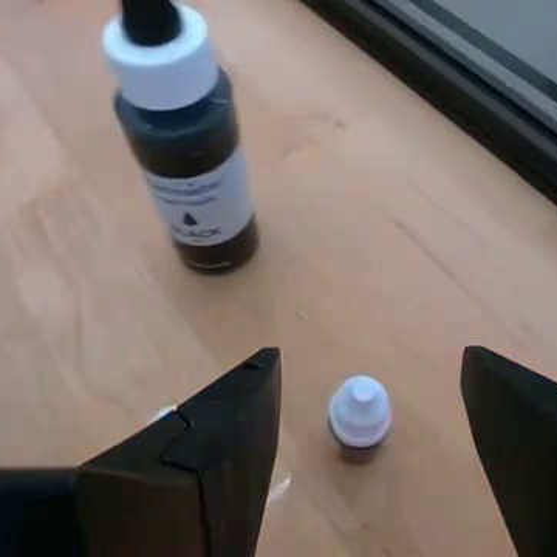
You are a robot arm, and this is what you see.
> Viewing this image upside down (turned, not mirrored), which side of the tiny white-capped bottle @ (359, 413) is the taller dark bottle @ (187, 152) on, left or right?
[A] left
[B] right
[B]
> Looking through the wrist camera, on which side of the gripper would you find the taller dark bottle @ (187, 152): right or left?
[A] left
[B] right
[A]
